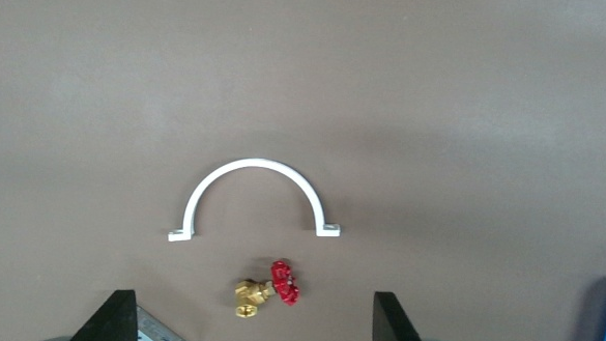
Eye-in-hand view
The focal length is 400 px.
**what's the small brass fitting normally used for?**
Controlling fluid or gas flow

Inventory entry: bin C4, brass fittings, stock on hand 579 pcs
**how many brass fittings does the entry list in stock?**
The entry lists 579 pcs in stock.

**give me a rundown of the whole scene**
A white arch-shaped piece with flat feet lies on a plain grey-brown surface, with a small brass valve with a red handle below it. Two dark gripper fingers poke in at the bottom, with part of a grey object by the left one. There's also something dark blue at the lower right edge.

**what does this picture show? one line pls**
A white arched part and a small brass valve with a red handle on a plain grey-brown surface, seen past dark gripper fingers.

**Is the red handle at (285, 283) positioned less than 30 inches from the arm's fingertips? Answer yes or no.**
yes

